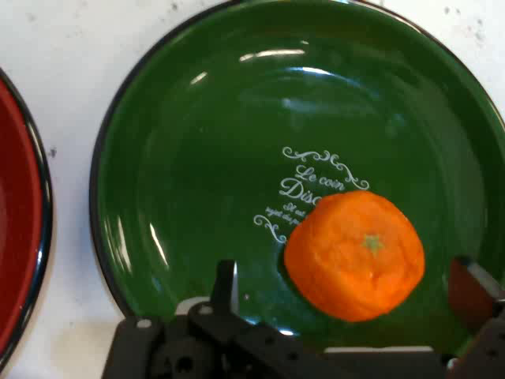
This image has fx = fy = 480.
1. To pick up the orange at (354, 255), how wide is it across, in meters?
0.060 m
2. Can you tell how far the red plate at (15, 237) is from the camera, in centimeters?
23.3 cm
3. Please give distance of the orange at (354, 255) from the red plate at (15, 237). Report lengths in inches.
6.4 in
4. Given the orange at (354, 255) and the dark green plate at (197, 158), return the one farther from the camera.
the dark green plate
